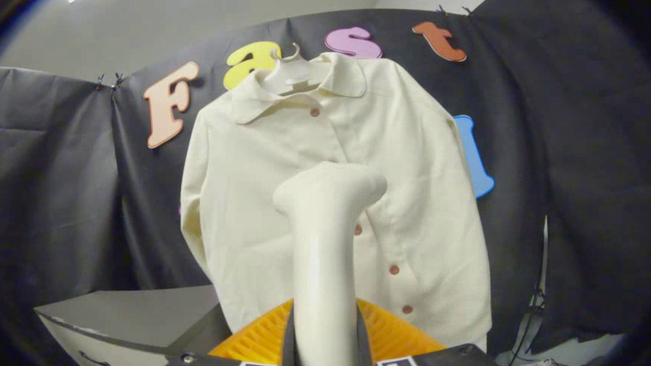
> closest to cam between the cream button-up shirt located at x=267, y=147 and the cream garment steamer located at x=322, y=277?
The cream garment steamer is closer to the camera.
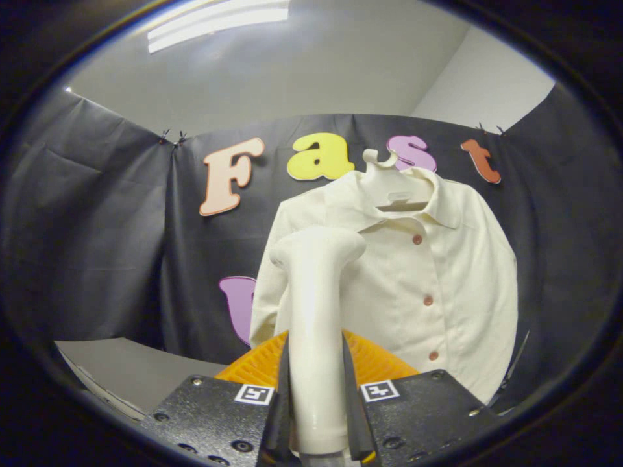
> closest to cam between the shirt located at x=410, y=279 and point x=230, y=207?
The shirt located at x=410, y=279 is closer to the camera.
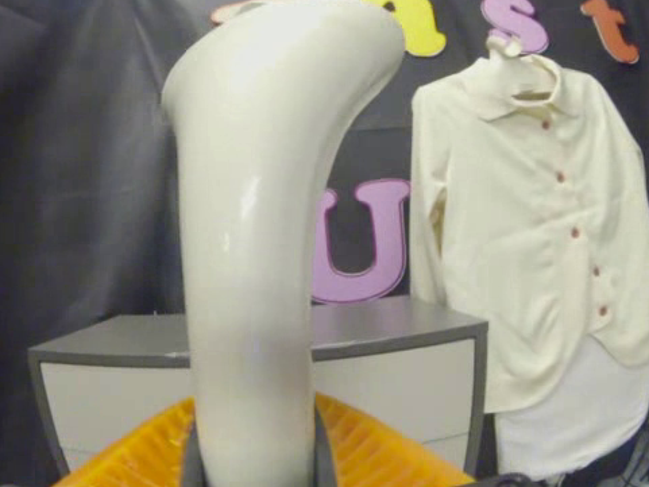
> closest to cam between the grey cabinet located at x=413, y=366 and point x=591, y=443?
The grey cabinet located at x=413, y=366 is closer to the camera.
